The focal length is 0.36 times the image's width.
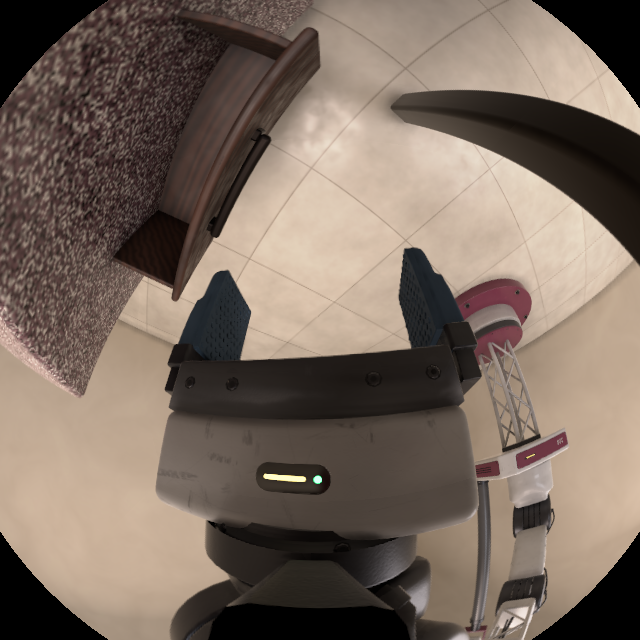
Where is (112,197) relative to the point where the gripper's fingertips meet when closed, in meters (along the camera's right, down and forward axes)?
(-0.260, -0.133, 0.048)

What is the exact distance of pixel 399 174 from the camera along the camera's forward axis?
481mm

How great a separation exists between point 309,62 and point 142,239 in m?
0.366

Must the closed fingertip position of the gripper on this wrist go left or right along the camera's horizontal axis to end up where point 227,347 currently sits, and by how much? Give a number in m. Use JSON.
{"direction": "left", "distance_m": 0.047}

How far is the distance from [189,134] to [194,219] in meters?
0.204

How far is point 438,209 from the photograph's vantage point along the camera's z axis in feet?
1.792

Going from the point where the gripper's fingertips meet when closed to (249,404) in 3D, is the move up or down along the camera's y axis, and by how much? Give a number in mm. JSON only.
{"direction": "down", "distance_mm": 46}

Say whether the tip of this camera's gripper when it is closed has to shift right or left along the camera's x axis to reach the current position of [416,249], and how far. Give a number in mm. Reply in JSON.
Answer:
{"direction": "right", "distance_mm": 50}

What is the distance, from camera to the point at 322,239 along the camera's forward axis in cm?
65.1

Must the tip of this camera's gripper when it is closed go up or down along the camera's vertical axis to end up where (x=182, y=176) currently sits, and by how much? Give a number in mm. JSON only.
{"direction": "up", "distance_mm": 235}

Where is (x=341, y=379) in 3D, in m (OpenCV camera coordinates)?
(0.006, 0.017, 0.064)

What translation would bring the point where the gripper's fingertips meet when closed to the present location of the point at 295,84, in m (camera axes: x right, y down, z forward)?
(-0.027, -0.253, 0.038)

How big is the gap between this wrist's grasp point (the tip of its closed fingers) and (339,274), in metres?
0.643

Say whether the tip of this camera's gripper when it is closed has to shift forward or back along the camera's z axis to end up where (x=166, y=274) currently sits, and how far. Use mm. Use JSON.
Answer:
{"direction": "forward", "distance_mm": 179}

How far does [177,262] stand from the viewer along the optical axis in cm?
33.1

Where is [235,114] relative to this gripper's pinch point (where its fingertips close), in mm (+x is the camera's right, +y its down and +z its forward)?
(-127, -290, 106)

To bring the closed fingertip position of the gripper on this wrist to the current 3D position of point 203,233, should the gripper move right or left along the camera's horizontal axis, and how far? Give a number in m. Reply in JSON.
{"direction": "left", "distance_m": 0.161}

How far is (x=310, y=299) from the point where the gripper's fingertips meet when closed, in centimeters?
72.6

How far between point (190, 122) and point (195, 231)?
22.0 centimetres

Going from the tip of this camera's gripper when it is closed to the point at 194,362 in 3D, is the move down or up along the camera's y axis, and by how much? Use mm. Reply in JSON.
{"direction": "down", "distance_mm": 37}
